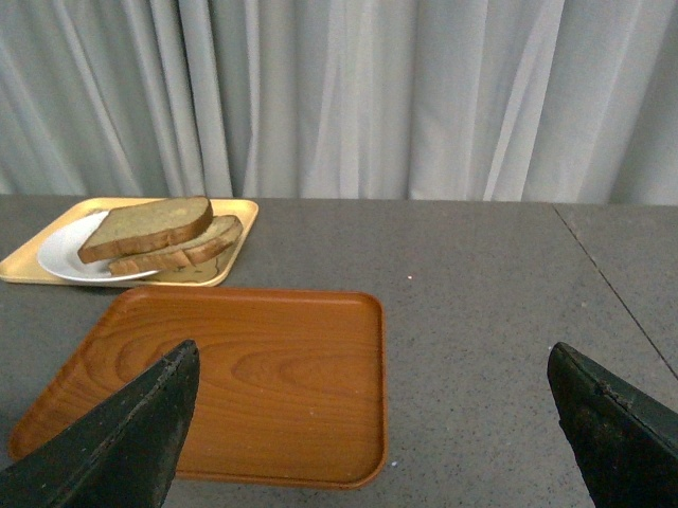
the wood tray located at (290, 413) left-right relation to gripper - Left
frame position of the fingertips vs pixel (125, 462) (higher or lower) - Higher
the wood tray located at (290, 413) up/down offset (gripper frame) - 9.1 inches down
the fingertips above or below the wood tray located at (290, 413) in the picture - Above
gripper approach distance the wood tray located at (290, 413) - 6.8 inches
